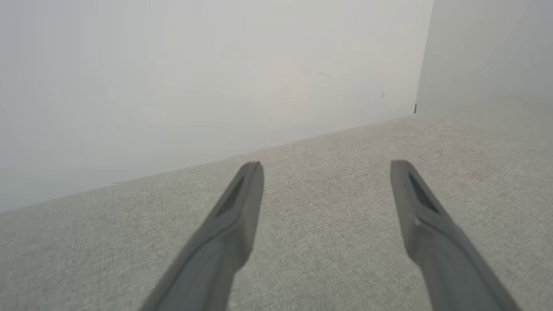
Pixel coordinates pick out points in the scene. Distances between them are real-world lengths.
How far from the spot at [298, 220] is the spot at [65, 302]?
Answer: 14.9 centimetres.
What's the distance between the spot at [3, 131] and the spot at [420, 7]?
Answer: 70.2 centimetres.
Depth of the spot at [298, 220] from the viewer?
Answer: 24.5 centimetres.
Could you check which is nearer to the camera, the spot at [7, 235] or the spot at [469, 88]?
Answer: The spot at [7, 235].
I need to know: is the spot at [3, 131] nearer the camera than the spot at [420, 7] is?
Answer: Yes.
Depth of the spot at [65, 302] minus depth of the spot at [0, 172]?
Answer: -25.4 centimetres.
